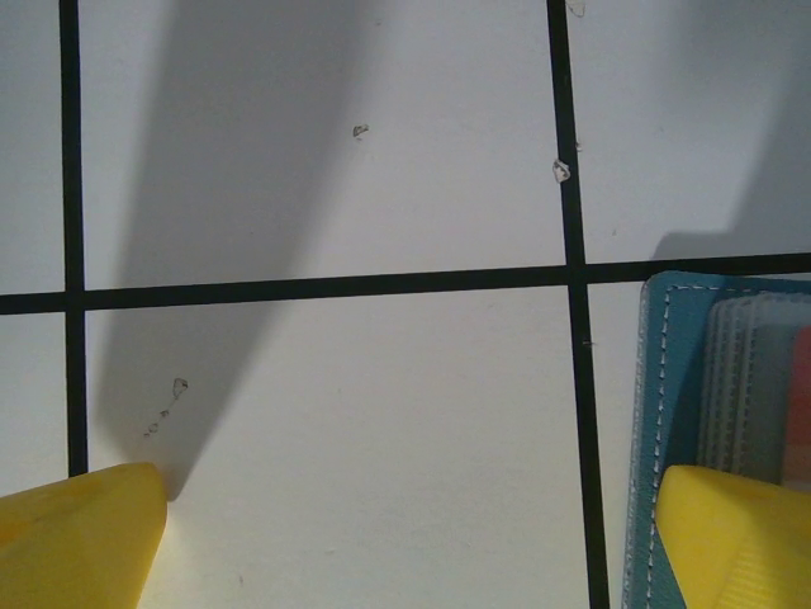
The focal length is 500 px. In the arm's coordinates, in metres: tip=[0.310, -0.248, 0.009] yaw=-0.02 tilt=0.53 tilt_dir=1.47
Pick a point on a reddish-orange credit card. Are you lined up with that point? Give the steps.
Reddish-orange credit card: pixel (798, 419)
Spot straight below the gripper: (409, 484)
Error right in the picture ≈ 0.070 m
Error up in the picture ≈ 0.013 m
Picture right, in the arm's axes = (cos(yaw), sin(yaw)) = (cos(-0.02), sin(-0.02)) = (1.000, -0.020)
Picture up, in the arm's axes = (-sin(yaw), cos(yaw)) = (0.020, 1.000)
Move = error right × picture right + error up × picture up = 0.070 × (1.000, -0.020) + 0.013 × (0.020, 1.000) = (0.070, 0.012) m
New position = tip + move = (0.310, -0.248) + (0.070, 0.012) = (0.380, -0.236) m
Length of the move = √(0.070² + 0.012²) = 0.071 m
Lined up (within 0.02 m)? 0.071 ≥ 0.02, so no
